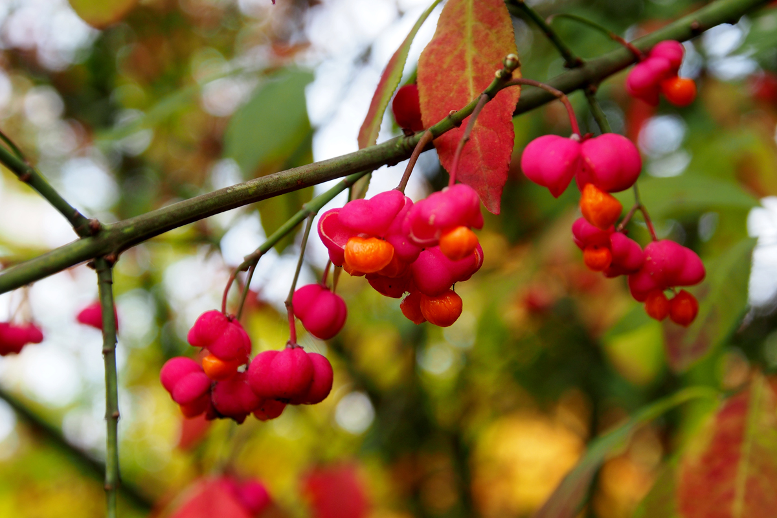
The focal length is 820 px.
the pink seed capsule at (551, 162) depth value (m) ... 0.10
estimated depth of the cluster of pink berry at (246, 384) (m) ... 0.11
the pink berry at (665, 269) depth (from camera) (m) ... 0.12
